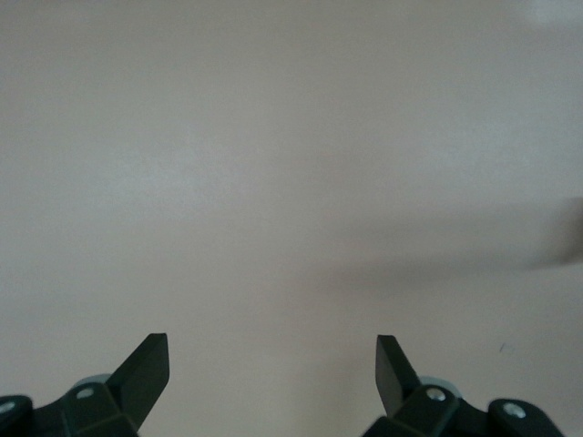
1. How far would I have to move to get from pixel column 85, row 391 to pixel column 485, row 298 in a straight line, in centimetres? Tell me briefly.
The estimated distance from pixel column 485, row 298 to pixel column 85, row 391 is 67.7 centimetres.
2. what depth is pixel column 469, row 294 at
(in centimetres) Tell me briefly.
Looking through the camera, pixel column 469, row 294 is about 63.9 centimetres away.
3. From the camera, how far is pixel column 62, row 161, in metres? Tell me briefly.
From the lens, pixel column 62, row 161 is about 0.611 metres away.
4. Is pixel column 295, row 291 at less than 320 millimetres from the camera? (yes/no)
no
